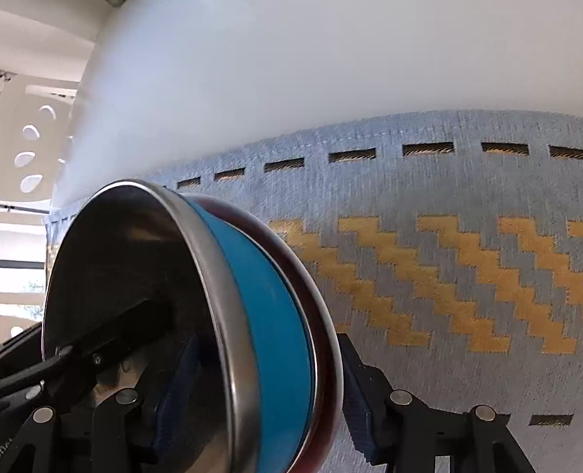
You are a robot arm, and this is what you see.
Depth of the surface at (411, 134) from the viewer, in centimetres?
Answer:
About 13.5 centimetres from the camera.
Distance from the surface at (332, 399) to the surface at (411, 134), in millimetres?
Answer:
Just about 124 millimetres.
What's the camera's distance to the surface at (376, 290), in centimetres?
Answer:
I'd estimate 13.6 centimetres.
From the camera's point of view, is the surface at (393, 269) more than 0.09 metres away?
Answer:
Yep
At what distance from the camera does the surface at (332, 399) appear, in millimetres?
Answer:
81 millimetres from the camera.
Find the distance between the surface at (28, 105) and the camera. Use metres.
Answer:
Roughly 0.439 metres.
